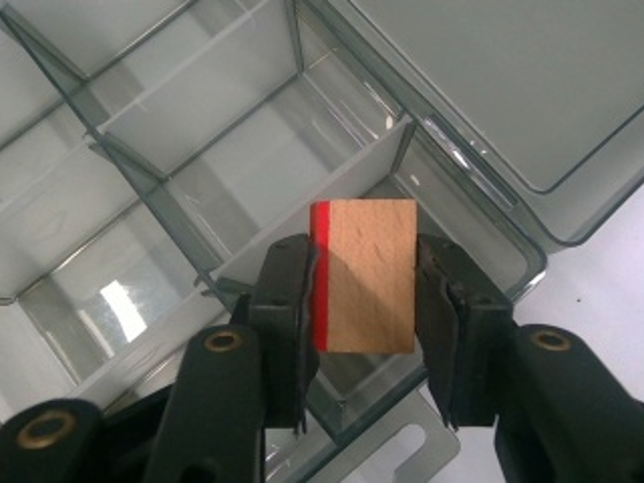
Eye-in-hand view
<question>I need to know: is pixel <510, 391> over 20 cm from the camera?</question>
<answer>No</answer>
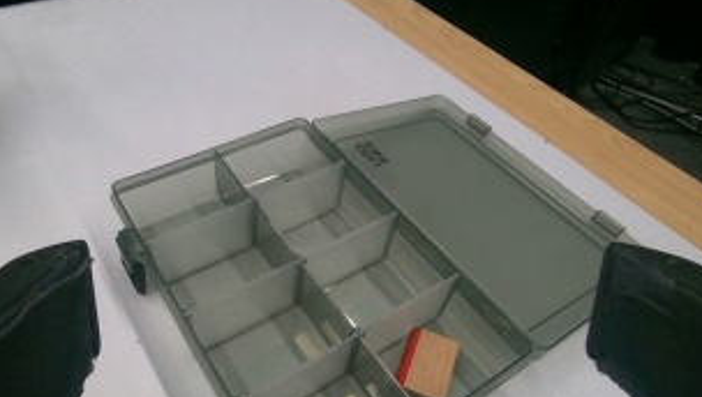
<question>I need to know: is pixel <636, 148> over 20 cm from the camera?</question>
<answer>Yes</answer>
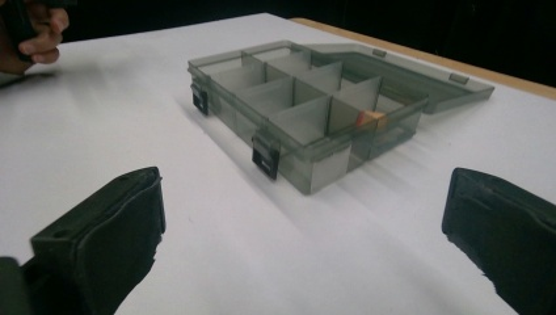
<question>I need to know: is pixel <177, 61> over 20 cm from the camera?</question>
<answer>Yes</answer>
